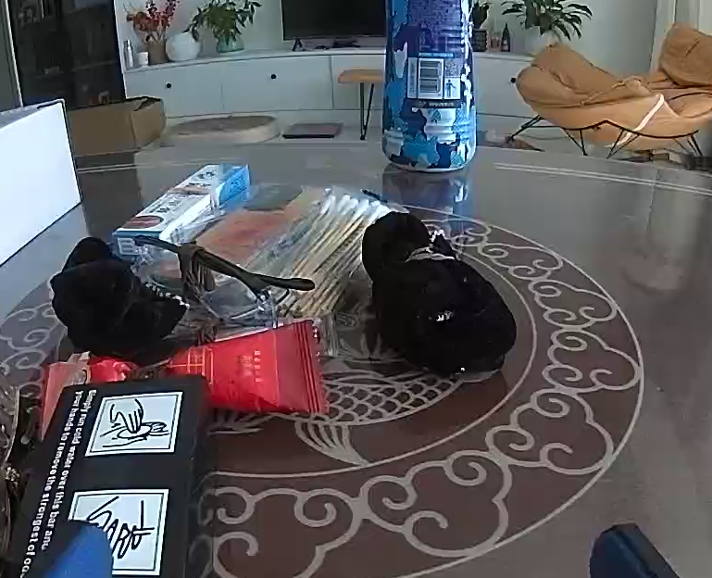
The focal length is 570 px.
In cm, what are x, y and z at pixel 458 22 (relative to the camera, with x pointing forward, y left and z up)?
(48.5, -9.5, 25.0)

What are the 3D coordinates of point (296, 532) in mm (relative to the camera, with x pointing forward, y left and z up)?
(186, 21, -85)

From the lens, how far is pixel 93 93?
3.466m

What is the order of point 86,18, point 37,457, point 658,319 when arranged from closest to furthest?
point 37,457
point 658,319
point 86,18

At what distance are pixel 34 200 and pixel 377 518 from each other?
1.386 ft

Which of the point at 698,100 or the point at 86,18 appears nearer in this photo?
the point at 698,100

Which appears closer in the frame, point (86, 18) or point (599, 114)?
point (599, 114)

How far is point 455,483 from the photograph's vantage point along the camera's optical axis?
0.205 metres

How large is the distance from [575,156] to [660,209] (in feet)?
0.570

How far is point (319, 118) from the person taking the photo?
292.3 cm

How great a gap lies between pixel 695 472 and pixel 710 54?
2227 mm

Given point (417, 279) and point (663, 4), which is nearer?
point (417, 279)

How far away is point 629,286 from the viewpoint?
1.131ft

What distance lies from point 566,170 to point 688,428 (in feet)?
1.344

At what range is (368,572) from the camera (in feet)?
0.561

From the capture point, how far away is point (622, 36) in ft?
8.893

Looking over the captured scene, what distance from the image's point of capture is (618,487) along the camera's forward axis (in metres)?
0.197

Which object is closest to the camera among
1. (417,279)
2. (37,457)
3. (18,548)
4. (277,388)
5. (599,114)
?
(18,548)

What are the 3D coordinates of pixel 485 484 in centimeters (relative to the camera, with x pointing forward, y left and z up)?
(20.4, -5.0, -7.3)

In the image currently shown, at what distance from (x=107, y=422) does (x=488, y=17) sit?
3080 millimetres

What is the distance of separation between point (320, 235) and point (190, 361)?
0.497ft

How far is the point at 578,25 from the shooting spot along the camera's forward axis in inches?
106.88

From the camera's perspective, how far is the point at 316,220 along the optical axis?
373 mm
